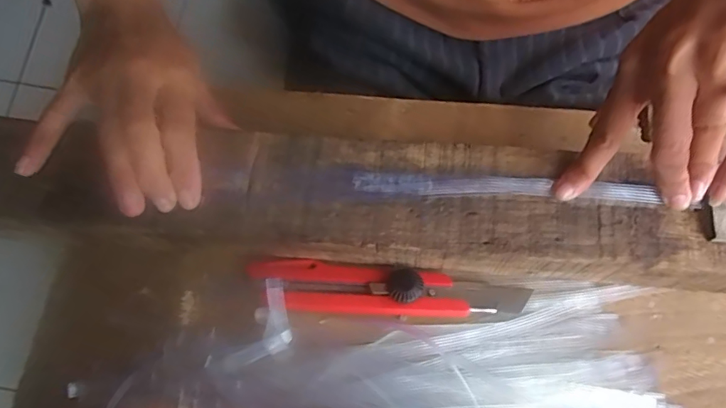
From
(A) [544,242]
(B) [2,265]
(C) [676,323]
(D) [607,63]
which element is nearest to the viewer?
(A) [544,242]

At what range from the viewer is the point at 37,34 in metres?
1.133

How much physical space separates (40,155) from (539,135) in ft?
0.972

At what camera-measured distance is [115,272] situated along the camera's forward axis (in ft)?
1.075

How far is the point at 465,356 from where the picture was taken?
0.287 meters

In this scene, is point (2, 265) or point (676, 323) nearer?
point (676, 323)

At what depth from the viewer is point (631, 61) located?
24.1 centimetres

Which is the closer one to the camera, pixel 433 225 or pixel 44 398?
pixel 433 225

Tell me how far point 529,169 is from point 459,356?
0.385 ft

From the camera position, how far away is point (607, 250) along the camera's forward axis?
0.257m

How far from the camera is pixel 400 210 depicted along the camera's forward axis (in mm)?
276

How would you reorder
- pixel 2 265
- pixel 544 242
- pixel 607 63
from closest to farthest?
pixel 544 242, pixel 607 63, pixel 2 265

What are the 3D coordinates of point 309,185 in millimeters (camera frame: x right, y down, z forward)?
(-30, -10, 284)

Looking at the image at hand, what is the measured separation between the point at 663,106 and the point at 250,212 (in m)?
0.217

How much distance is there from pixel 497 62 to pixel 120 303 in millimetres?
333

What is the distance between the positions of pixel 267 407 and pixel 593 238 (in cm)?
20.6

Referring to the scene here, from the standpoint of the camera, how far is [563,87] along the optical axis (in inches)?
15.60

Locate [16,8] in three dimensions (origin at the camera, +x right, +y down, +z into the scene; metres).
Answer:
(-0.802, -0.452, 1.220)

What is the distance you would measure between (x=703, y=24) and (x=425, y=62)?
21.1 cm

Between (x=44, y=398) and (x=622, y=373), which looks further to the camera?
(x=44, y=398)

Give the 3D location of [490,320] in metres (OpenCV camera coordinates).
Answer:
(0.080, 0.073, 0.298)

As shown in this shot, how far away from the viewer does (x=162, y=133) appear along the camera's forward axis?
0.269m

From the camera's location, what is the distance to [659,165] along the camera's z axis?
22.9 centimetres
